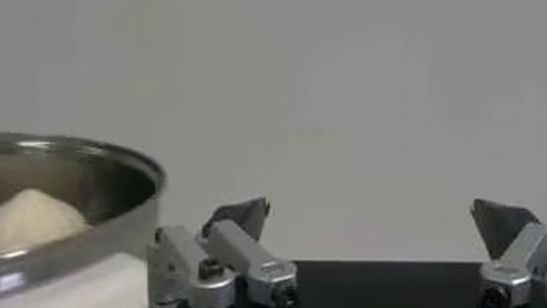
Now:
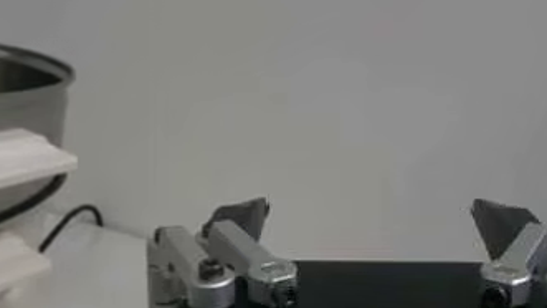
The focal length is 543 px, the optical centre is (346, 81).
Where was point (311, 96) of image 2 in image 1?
[396, 162]
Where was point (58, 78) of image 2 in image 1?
[150, 183]
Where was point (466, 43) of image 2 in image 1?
out of view
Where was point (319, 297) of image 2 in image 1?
on the gripper
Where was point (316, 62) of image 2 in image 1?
[399, 126]
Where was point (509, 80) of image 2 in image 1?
out of view
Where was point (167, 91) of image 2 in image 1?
[250, 162]
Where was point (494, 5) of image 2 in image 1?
out of view
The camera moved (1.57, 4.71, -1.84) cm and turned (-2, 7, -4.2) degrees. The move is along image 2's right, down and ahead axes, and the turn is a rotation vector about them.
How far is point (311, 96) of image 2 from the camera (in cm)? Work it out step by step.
In image 1: (396, 162)
Lens distortion: small
Corrected for the turn = (396, 162) rotated by (2, -7, 4.2) degrees = (324, 143)
Disparity in y = 143 − 96 = 47 px
Pixels from centre = 143 − 81 = 62 px
Depth = (focal length × move down − pixels from centre × move ahead) / disparity = (543 × 4.71 − 62 × (-1.84)) / 47 = (2557.53 − (-114.08)) / 47 = 2671.61 / 47 = 56.8 cm
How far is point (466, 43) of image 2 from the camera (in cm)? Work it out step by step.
In image 1: out of view, so can't triangulate
Depth by eye ≈ 53.5 cm
